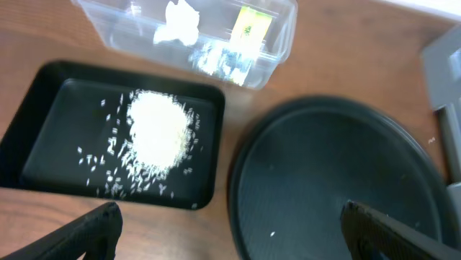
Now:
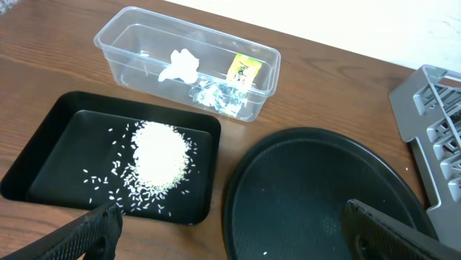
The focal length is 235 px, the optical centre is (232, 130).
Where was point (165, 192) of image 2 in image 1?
[166, 171]
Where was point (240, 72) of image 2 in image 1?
[246, 31]
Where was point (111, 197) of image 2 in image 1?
[109, 178]
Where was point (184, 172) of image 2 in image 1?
[186, 149]
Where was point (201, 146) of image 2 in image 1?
[204, 119]
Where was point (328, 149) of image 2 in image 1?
[345, 120]
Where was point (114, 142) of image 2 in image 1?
[108, 116]
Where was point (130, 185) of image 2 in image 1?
[129, 164]
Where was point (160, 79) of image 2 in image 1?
[155, 41]
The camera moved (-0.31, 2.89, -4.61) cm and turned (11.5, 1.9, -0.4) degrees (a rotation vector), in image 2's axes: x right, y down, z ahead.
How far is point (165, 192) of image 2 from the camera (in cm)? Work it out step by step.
Match in image 1: (166, 171)
Lens distortion: small
Without the rotation = (166, 171) rotated by (-11.5, -1.9, 0.4) degrees = (153, 222)
Shift in y = 222 - 192 = 30 px
Pixels from centre = 222 - 130 = 92 px
Depth = (focal length * move down - pixels from centre * move ahead) / shift = (235 * 2.89 - 92 * (-4.61)) / 30 = (679.15 - (-424.12)) / 30 = 1103.27 / 30 = 36.8 cm
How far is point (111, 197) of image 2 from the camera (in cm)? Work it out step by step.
Match in image 1: (109, 178)
Lens distortion: small
Without the rotation = (109, 178) rotated by (-11.5, -1.9, 0.4) degrees = (90, 230)
Shift in y = 230 - 197 = 33 px
Pixels from centre = 230 - 130 = 100 px
Depth = (focal length * move down - pixels from centre * move ahead) / shift = (235 * 2.89 - 100 * (-4.61)) / 33 = (679.15 - (-461)) / 33 = 1140.15 / 33 = 34.6 cm
